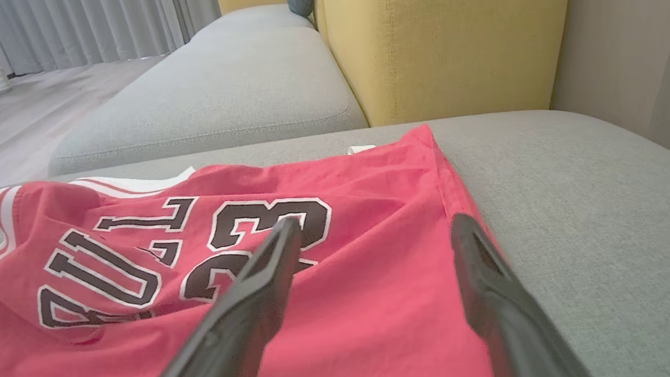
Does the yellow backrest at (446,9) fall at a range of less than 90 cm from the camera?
Yes
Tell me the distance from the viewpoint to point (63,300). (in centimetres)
The depth is 21.6 cm.
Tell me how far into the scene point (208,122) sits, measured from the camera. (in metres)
It's 0.663 m away.
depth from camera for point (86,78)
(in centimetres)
Its depth is about 303.1 cm.
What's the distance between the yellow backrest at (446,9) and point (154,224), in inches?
~18.8 in
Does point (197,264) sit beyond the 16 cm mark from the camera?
Yes
